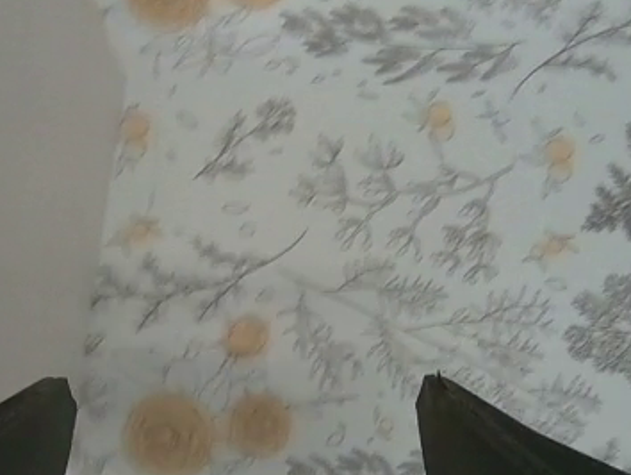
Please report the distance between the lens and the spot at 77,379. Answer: 297 millimeters
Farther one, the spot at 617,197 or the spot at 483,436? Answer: the spot at 617,197
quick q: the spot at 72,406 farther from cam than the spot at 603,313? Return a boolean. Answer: false
